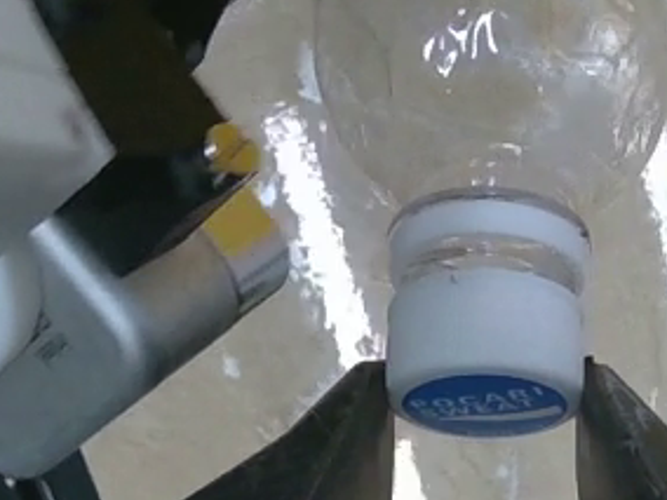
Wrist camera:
camera to the point at <228, 22> distance pls
Use cm. Return JSON.
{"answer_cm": 35.2}

What's the depth of the point at <36, 343> in this frame? Use cm. Return JSON.
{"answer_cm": 9.2}

How far is the point at <560, 238> from where the picture was taken? Use cm. Return JSON.
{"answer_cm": 13.9}

Depth-wise, the point at <17, 386> or the point at <524, 414>: which comes first? Return JSON.
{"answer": "point at <17, 386>"}

Q: distance between the point at <69, 343> and the point at <17, 386>? Use cm. Return JSON.
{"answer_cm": 1.1}

I'd like the distance from the camera to the point at <69, 343>. Use cm. Return JSON.
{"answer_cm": 9.0}

